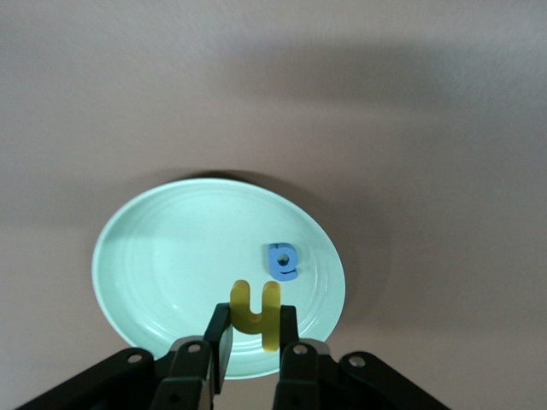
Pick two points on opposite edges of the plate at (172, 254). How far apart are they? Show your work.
Physical size ≈ 19.0 cm
Opposite edges: (92, 276), (336, 251)
Size in pixels = √((336 - 92)² + (276 - 251)²) = 245 px
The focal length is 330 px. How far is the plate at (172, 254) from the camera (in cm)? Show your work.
Depth = focal length × physical size / size in pixels = 330 × 19.0 / 245 = 25.6 cm
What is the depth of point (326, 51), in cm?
21.2
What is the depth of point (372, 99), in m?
0.224
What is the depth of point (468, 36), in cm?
20.7
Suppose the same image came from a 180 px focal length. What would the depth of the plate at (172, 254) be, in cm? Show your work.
Depth = focal length × physical size / size in pixels = 180 × 19.0 / 245 = 14.0 cm
